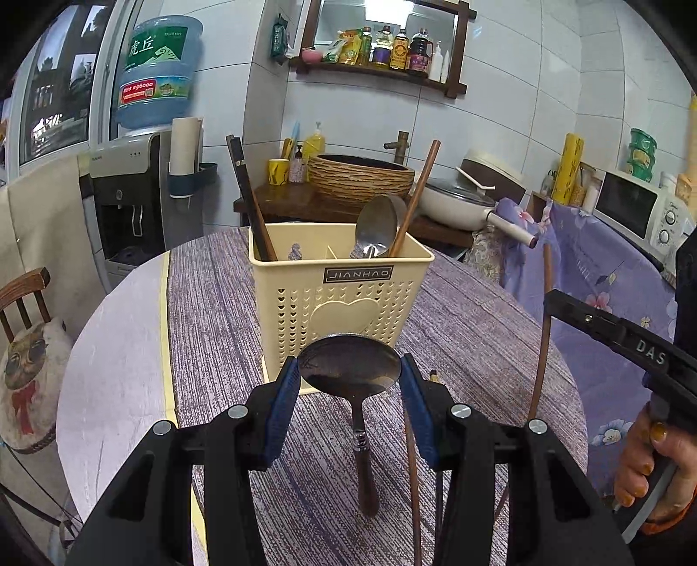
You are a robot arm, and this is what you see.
(1) Estimate how far the surface at [492, 301] lies from the surface at [471, 152] in the physical scene. Report lengths in mm. Roughly is fine.
Solution: approx 782 mm
(2) Based on this photo, what's the distance between the surface at [394, 153] and the surface at [523, 430], in mm? Roughly is fine.
Solution: Around 1222 mm.
(3) Of the surface at [492, 301] and the surface at [440, 374], which is a longer way from the camera?
Solution: the surface at [492, 301]
(4) Identify whichever of the surface at [523, 430] and the surface at [471, 152] lies farther from the camera.
Solution: It's the surface at [471, 152].
(5) What distance is the surface at [299, 144] from the camera at, in mm? Roughly is fine.
Solution: Roughly 1060 mm from the viewpoint.
(6) Estimate the camera's range to the surface at [394, 153]. Report lengths in mm. Roughly is fine.
Solution: Somewhere near 1075 mm.
(7) Work out how far the surface at [292, 142] is from the camera's viewpoint. Report lengths in mm. Roughly is fine.
Solution: It's 1012 mm away.
